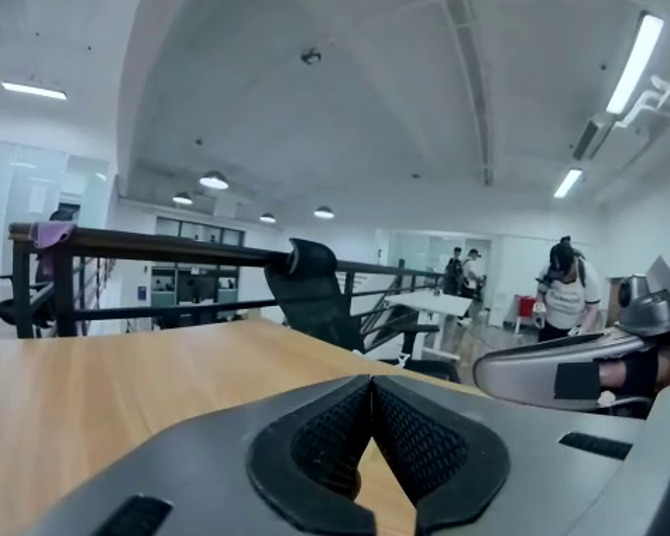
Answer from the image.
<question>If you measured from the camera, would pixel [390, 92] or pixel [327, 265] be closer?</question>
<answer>pixel [327, 265]</answer>
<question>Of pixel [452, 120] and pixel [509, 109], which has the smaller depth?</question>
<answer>pixel [509, 109]</answer>
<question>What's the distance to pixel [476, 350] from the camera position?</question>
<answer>approx. 2.6 metres</answer>
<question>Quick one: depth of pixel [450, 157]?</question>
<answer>approx. 3.5 metres</answer>
